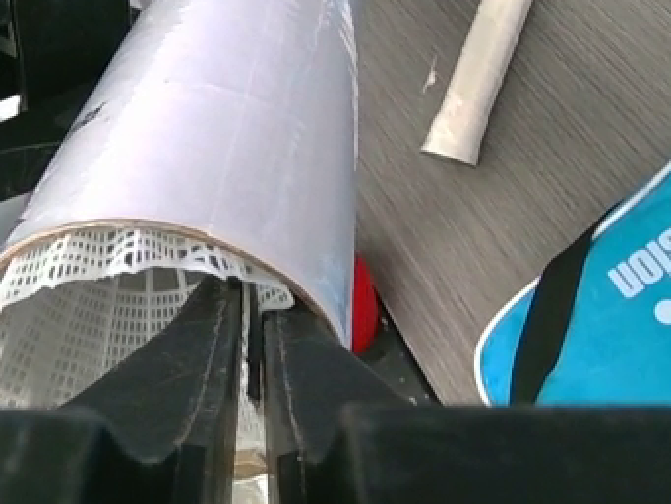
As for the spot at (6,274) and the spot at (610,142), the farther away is the spot at (610,142).
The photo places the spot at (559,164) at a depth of 407 mm.
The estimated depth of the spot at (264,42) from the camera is 168 mm.
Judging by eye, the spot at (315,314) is 122 mm from the camera.
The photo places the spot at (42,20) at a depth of 244 mm.
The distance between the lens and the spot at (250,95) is 152 mm.
